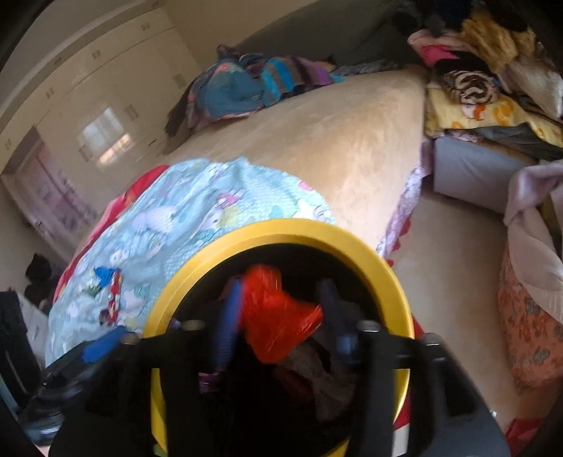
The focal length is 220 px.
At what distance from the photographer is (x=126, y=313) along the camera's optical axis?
0.852 ft

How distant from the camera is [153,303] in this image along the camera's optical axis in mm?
251

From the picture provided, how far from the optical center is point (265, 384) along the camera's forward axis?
305mm

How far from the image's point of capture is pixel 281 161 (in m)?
0.413

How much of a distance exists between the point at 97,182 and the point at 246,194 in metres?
2.882

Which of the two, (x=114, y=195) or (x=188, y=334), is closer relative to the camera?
(x=188, y=334)

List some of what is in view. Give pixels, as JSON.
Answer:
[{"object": "crinkled red foil wrapper", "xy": [278, 316]}]

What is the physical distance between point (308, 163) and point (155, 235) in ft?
1.143

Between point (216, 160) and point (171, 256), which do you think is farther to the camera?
point (216, 160)

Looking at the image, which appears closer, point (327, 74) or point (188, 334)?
point (188, 334)

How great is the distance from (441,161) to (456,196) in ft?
0.514

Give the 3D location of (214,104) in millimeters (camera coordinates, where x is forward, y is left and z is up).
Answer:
(901, 323, 625)

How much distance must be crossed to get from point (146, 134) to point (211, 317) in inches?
120.81

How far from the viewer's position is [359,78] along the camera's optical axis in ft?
2.522

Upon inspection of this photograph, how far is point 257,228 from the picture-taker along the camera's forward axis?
0.244m

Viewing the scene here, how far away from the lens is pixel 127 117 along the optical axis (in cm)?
198.1

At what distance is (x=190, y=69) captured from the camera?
7.420ft

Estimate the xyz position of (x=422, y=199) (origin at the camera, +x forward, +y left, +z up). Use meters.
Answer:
(0.747, -0.591, 0.131)
